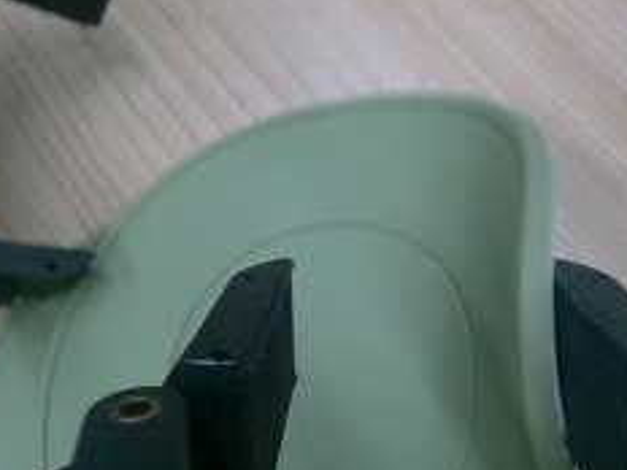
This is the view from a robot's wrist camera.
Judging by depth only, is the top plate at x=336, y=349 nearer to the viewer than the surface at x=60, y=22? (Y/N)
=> Y
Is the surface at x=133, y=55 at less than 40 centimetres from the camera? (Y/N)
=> Y
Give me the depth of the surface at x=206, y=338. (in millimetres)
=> I'd estimate 78 millimetres.
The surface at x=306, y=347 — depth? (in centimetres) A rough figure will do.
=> Roughly 15 centimetres.
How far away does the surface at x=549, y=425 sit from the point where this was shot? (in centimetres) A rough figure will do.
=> 9 centimetres from the camera.
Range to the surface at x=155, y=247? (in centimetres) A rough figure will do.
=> Somewhere near 18 centimetres.
